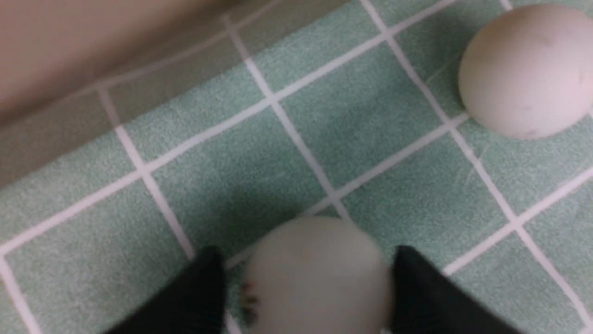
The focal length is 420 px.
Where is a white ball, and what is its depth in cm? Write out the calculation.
Location: (318, 288)
Edges: (245, 275), (391, 275)
Span in pixels = 391 - 245 = 146 px
True span: about 3.8 cm
Distance = focal length * true span / span in pixels = 420 * 3.8 / 146 = 10.9 cm
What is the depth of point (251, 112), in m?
0.142
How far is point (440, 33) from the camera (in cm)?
15.8
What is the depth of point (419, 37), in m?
0.156
